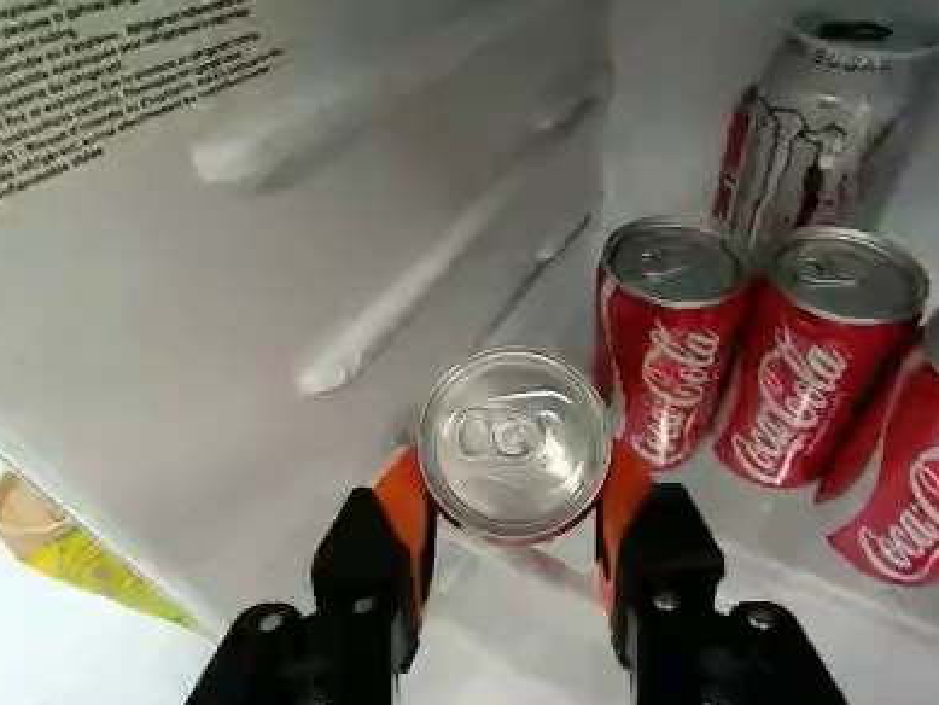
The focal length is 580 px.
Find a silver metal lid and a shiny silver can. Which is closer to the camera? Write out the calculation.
Silver metal lid: at (512, 443), depth: about 16.0 cm
Shiny silver can: at (833, 129), depth: about 21.9 cm
Compare the depths: 16.0 < 21.9
Answer: silver metal lid
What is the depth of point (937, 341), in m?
0.18
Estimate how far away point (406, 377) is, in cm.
26.2
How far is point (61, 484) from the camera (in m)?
0.15
